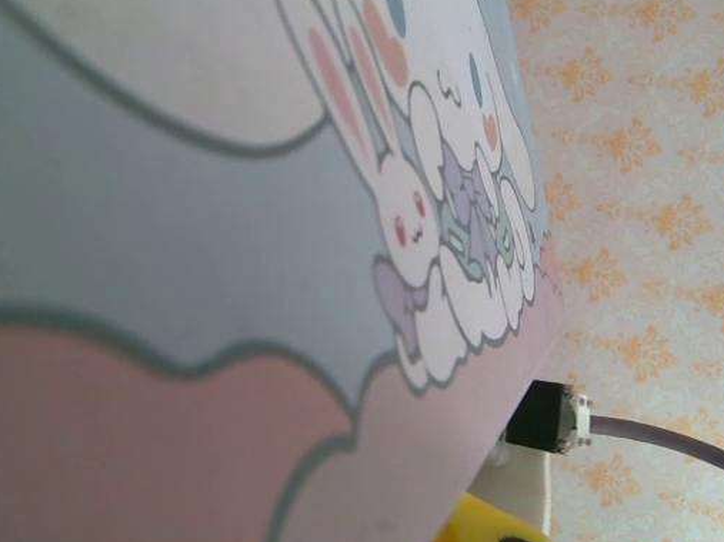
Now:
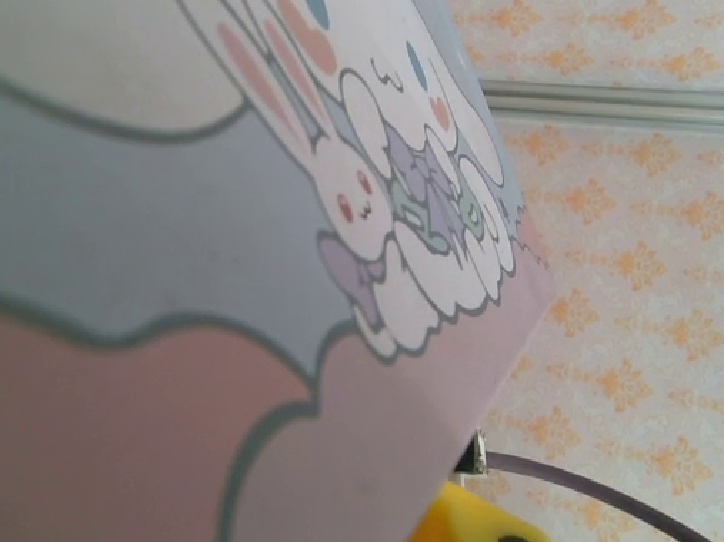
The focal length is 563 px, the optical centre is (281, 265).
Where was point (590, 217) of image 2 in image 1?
[662, 32]
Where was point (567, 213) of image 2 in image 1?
[635, 29]
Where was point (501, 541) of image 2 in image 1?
on the gripper
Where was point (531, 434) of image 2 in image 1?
[575, 276]
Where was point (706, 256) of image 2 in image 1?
out of view
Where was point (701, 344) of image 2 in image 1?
out of view
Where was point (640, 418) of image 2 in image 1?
[695, 256]
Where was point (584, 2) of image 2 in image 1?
out of view
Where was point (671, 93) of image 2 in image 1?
out of view
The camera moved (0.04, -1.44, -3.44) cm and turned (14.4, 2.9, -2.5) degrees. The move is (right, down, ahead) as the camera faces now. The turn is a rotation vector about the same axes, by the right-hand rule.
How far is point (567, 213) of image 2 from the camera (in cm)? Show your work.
Match in image 1: (635, 29)
Lens distortion: small
Without the rotation = (635, 29) rotated by (-14.4, -2.9, 2.5) degrees = (582, 200)
Shift in x = 582 − 567 = 15 px
Pixels from centre = 582 − 281 = 301 px
Depth = (focal length × move right − pixels from centre × move ahead) ÷ shift = (563 × 0.04 − 301 × (-3.44)) ÷ 15 = (22.52 − (-1035.44)) ÷ 15 = 1057.96 ÷ 15 = 70.5 cm
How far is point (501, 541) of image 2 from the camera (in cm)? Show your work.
Match in image 1: it moves with the camera, so can't triangulate
Estimated depth ≈ 6.2 cm
